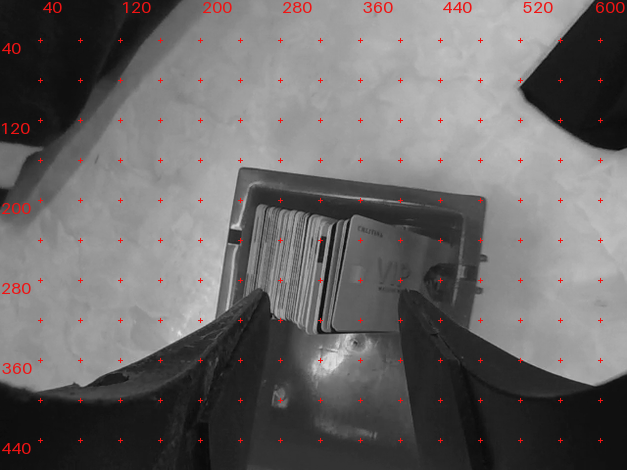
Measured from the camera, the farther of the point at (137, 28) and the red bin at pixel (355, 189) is the point at (137, 28).
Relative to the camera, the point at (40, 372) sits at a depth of 330 millimeters.
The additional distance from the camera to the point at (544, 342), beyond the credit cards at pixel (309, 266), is 34 millimeters.
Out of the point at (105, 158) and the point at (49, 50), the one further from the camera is the point at (105, 158).
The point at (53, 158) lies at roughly 342 millimeters from the camera.
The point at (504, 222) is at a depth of 251 millimeters.
